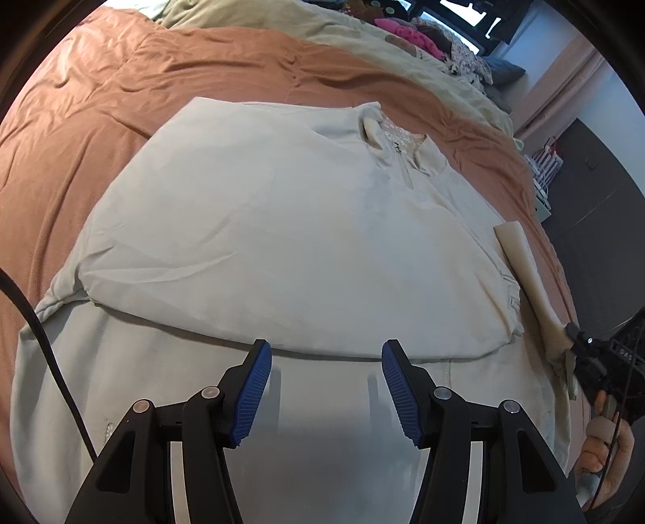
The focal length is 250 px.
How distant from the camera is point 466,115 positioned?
1.842 feet

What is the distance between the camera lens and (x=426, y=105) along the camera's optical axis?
46.4 centimetres

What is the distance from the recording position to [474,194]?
0.385 m

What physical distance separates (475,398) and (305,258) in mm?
197

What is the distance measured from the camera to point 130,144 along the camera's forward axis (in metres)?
0.187

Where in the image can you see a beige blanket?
(302, 25)

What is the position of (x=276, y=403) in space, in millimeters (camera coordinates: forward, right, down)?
(132, -27, 73)

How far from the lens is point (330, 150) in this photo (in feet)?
0.851

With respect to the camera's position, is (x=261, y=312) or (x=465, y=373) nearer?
(x=261, y=312)

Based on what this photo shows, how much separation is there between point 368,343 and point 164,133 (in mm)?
277

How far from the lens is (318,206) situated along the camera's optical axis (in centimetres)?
21.5

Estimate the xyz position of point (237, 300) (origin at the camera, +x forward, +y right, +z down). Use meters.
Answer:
(0.149, -0.053, 0.013)

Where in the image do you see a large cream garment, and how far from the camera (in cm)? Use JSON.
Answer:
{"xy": [281, 250], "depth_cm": 18.0}

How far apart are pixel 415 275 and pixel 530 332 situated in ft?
0.748

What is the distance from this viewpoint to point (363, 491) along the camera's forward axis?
11.8 centimetres

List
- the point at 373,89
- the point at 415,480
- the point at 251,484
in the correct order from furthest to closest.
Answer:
1. the point at 373,89
2. the point at 415,480
3. the point at 251,484

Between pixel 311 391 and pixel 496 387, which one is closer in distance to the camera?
pixel 311 391

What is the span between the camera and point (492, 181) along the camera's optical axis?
0.484 metres

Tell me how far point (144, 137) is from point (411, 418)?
34.3 cm
